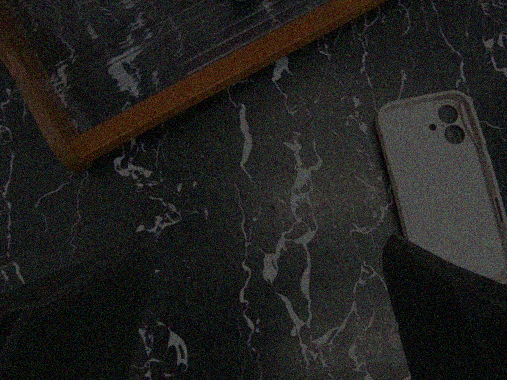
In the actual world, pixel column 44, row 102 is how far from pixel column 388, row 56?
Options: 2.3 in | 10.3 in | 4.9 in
10.3 in
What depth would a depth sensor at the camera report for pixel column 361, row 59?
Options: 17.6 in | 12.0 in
12.0 in
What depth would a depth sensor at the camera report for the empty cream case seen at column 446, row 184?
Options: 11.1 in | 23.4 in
11.1 in
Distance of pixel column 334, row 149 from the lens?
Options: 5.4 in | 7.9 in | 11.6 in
11.6 in
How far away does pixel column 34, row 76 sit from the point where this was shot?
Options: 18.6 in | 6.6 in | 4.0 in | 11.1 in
11.1 in
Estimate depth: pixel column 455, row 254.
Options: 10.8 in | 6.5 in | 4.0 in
10.8 in
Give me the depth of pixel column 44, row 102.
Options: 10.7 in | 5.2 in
10.7 in
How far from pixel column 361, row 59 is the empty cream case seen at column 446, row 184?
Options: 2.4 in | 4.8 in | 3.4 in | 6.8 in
4.8 in
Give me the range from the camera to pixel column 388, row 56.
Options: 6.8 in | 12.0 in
12.0 in
